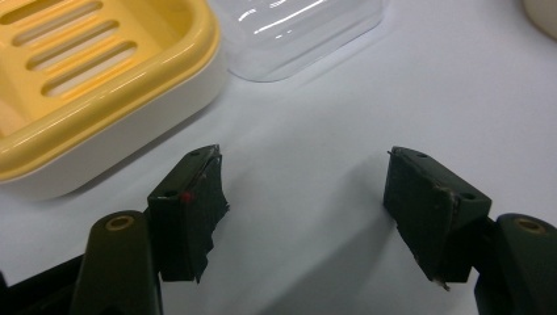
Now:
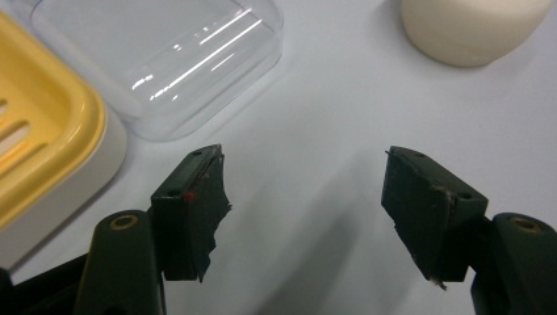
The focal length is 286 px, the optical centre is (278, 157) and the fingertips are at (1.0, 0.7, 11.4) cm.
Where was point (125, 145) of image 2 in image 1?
[224, 74]
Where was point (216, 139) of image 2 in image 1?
[301, 92]
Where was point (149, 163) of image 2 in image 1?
[241, 99]
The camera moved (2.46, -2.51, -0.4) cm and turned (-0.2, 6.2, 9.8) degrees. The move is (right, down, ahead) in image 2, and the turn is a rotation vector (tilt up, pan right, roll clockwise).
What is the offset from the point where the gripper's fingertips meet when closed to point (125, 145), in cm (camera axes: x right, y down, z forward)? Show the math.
Match in image 1: (224, 74)
Lens distortion: small
With the camera's turn undone = (224, 74) rotated by (0.2, -6.2, -9.8) degrees = (177, 84)
Parallax in y = 84 - 145 = -61 px
Pixels from centre = 84 - 157 = -73 px
Depth = (focal length · move down - pixels from centre · move ahead) / parallax = (286 · (-2.51) - (-73) · (-0.4)) / (-61) = (-717.86 - 29.2) / (-61) = -747.06 / (-61) = 12.2 cm
Right of the camera = (x - centre x) · depth / focal length = (125 - 278) · 12.2 / 286 = -6.5 cm
Down from the camera = (y - centre y) · depth / focal length = (145 - 157) · 12.2 / 286 = -0.5 cm
From the fingertips = (right, down, depth) - fingertips = (-6.5, -0.5, 12.2) - (1.0, 0.7, 11.4) = (-7.5, -1.2, 0.8) cm
Is that point where the fingertips would close? no
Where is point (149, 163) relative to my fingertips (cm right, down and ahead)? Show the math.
Match in image 1: (241, 99)
Lens distortion: small
With the camera's turn undone = (241, 99) rotated by (0.2, -6.2, -9.8) degrees = (199, 107)
Parallax in y = 107 - 163 = -56 px
Pixels from centre = 107 - 157 = -50 px
Depth = (focal length · move down - pixels from centre · move ahead) / parallax = (286 · (-2.51) - (-50) · (-0.4)) / (-56) = (-717.86 - 20) / (-56) = -737.86 / (-56) = 13.2 cm
Right of the camera = (x - centre x) · depth / focal length = (149 - 278) · 13.2 / 286 = -6.0 cm
Down from the camera = (y - centre y) · depth / focal length = (163 - 157) · 13.2 / 286 = 0.3 cm
From the fingertips = (right, down, depth) - fingertips = (-6.0, 0.3, 13.2) - (1.0, 0.7, 11.4) = (-7.0, -0.4, 1.8) cm
Is that point where the fingertips would close? no
